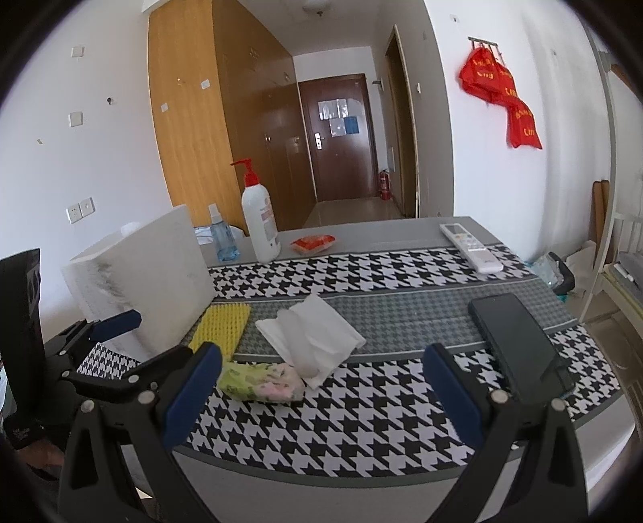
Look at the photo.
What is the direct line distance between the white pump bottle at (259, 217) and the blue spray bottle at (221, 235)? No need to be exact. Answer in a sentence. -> distance from the white pump bottle at (259, 217) to the blue spray bottle at (221, 235) is roughly 12 cm
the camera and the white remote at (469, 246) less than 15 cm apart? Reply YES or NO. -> NO
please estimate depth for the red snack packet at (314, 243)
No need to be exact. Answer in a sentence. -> From the viewpoint of this photo, the red snack packet at (314, 243) is 45 cm away.
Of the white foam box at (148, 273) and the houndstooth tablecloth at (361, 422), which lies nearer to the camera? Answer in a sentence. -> In the comparison between the white foam box at (148, 273) and the houndstooth tablecloth at (361, 422), the closer to the camera is the houndstooth tablecloth.
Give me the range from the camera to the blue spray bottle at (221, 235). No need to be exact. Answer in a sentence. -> The estimated depth of the blue spray bottle at (221, 235) from the camera is 48 cm.
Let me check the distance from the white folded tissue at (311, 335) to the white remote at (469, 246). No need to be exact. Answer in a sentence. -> As the crow flies, the white folded tissue at (311, 335) to the white remote at (469, 246) is 30 cm.
